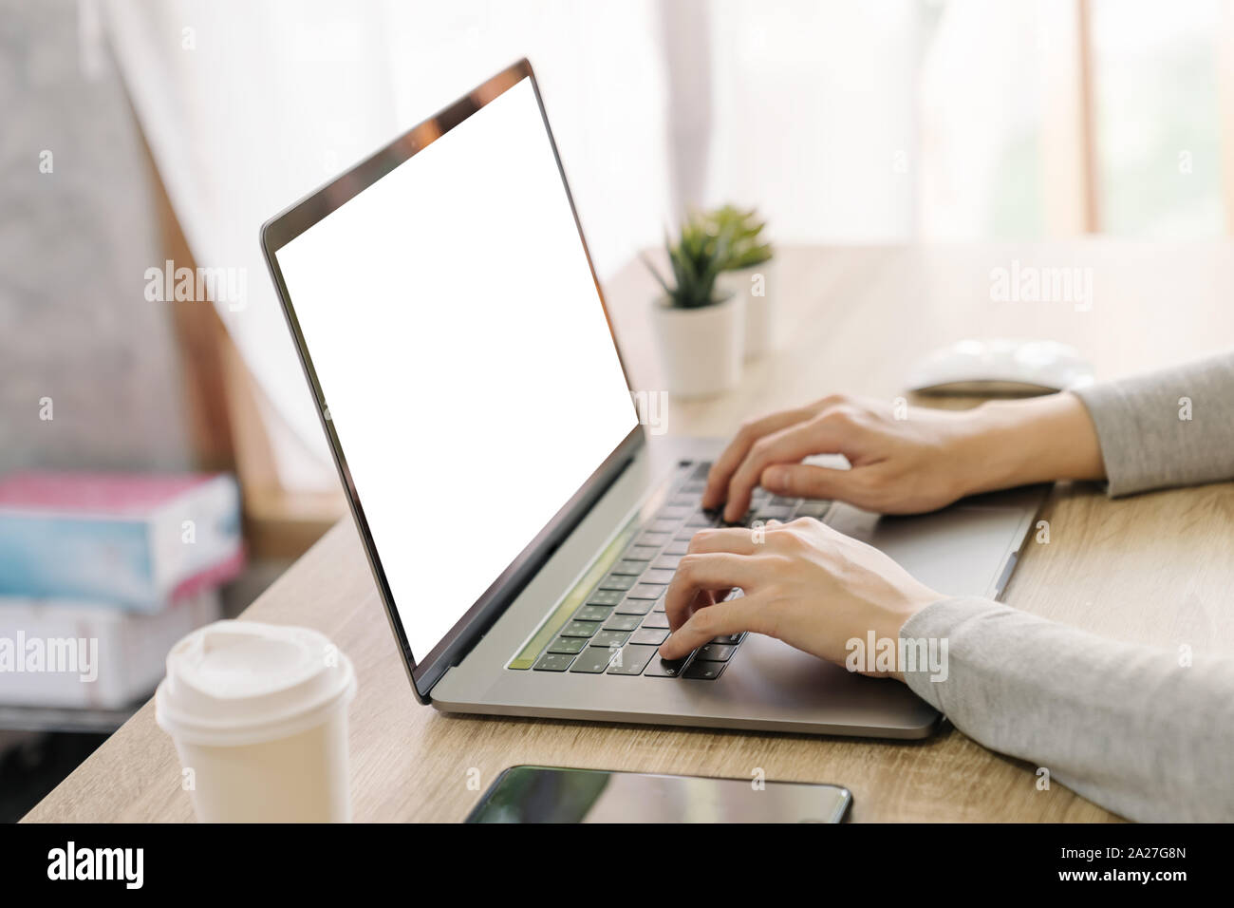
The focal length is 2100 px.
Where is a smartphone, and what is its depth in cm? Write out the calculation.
Pixel: (650, 800)
Edge pixels: (484, 796), (850, 803)
Span in the image = √((850 - 484)² + (803 - 796)²) = 366 px
Physical span ≈ 16.2 cm
Distance from the camera = focal length · physical span / span in the image = 2100 · 16.2 / 366 = 93.0 cm
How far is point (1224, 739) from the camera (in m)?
0.883
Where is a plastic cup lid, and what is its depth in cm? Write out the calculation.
Pixel: (251, 683)
Edge pixels: (155, 695), (352, 669)
Span in the image = √((352 - 155)² + (695 - 669)²) = 199 px
Physical span ≈ 8.0 cm
Distance from the camera = focal length · physical span / span in the image = 2100 · 8.0 / 199 = 84.4 cm
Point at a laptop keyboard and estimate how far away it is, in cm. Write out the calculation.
Pixel: (642, 588)
Edge pixels: (578, 672), (757, 489)
Span in the image = √((757 - 578)² + (672 - 489)²) = 256 px
Physical span ≈ 13.3 cm
Distance from the camera = focal length · physical span / span in the image = 2100 · 13.3 / 256 = 109.1 cm
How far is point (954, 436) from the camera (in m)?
1.204
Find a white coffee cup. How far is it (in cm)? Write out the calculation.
Pixel: (260, 723)
Edge pixels: (209, 627), (312, 822)
Span in the image = √((312 - 209)² + (822 - 627)²) = 221 px
Physical span ≈ 8.9 cm
Distance from the camera = focal length · physical span / span in the image = 2100 · 8.9 / 221 = 84.6 cm
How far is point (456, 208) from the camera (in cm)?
112.5
